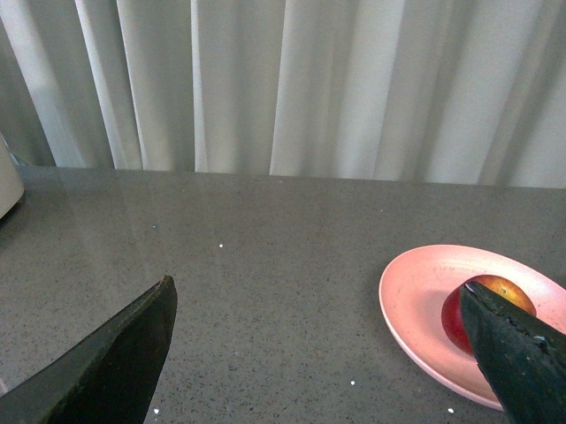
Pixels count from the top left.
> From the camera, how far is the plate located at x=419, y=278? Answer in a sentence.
The plate located at x=419, y=278 lies at roughly 458 mm from the camera.
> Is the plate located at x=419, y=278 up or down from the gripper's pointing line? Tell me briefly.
It's down in the gripper's frame.
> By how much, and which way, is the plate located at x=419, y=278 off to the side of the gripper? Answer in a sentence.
The lateral offset of the plate located at x=419, y=278 from the gripper fingertips is 170 mm to the right.
